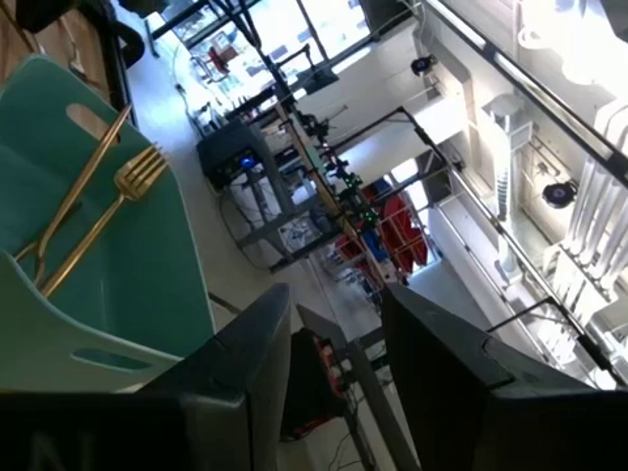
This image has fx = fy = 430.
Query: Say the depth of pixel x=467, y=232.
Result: around 442.9 cm
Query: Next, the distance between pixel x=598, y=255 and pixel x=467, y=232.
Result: around 122.9 cm
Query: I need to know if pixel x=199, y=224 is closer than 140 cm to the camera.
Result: no
